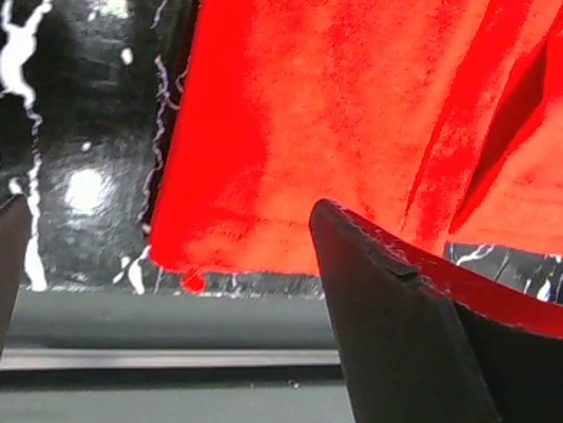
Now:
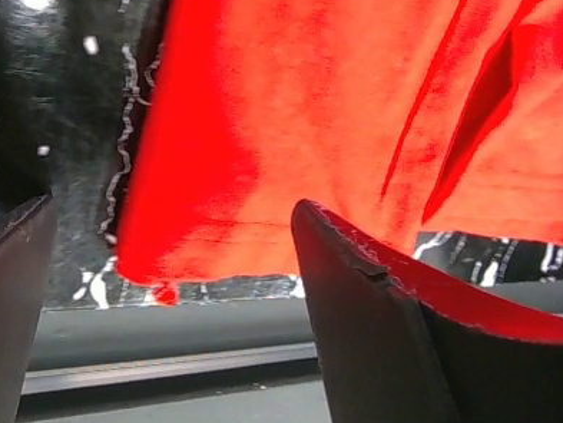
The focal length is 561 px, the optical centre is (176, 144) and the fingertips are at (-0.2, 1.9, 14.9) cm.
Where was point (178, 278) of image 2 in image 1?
[203, 267]
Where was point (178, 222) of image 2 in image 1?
[201, 215]
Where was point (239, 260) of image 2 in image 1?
[266, 255]
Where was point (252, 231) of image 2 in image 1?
[277, 229]
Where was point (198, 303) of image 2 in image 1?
[230, 296]
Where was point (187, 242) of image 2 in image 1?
[211, 234]
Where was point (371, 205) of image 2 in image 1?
[398, 211]
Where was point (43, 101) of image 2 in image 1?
[85, 103]
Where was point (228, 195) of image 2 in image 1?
[251, 194]
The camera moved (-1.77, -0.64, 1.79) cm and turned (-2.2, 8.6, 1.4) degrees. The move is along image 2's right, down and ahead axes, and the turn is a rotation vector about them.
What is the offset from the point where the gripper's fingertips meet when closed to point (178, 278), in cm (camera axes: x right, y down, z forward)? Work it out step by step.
In image 1: (203, 267)
Lens distortion: small
With the camera's turn undone = (203, 267) rotated by (2.2, -8.6, -1.4) degrees = (121, 245)
Parallax in x = 121 - 178 = -57 px
Pixels from centre = 121 - 176 = -55 px
Depth = (focal length * move right - pixels from centre * move ahead) / parallax = (561 * (-1.77) - (-55) * 1.79) / (-57) = (-992.97 - (-98.45)) / (-57) = -894.52 / (-57) = 15.7 cm
Right of the camera = (x - centre x) * depth / focal length = (178 - 176) * 15.7 / 561 = 0.1 cm
Down from the camera = (y - centre y) * depth / focal length = (278 - 144) * 15.7 / 561 = 3.8 cm
From the fingertips = (right, down, depth) - fingertips = (0.1, 3.8, 15.7) - (-0.2, 1.9, 14.9) = (0.3, 1.9, 0.8) cm
Would closing now pinch that exact spot? maybe
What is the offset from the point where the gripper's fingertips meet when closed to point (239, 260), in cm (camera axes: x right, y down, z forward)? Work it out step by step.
In image 1: (266, 255)
Lens distortion: small
With the camera's turn undone = (266, 255) rotated by (2.2, -8.6, -1.4) degrees = (183, 230)
Parallax in x = 183 - 239 = -56 px
Pixels from centre = 183 - 176 = 7 px
Depth = (focal length * move right - pixels from centre * move ahead) / parallax = (561 * (-1.77) - 7 * 1.79) / (-56) = (-992.97 - 12.53) / (-56) = -1005.5 / (-56) = 18.0 cm
Right of the camera = (x - centre x) * depth / focal length = (239 - 176) * 18.0 / 561 = 2.0 cm
Down from the camera = (y - centre y) * depth / focal length = (260 - 144) * 18.0 / 561 = 3.7 cm
From the fingertips = (right, down, depth) - fingertips = (2.0, 3.7, 18.0) - (-0.2, 1.9, 14.9) = (2.2, 1.8, 3.1) cm
Would closing now pinch that exact spot? no
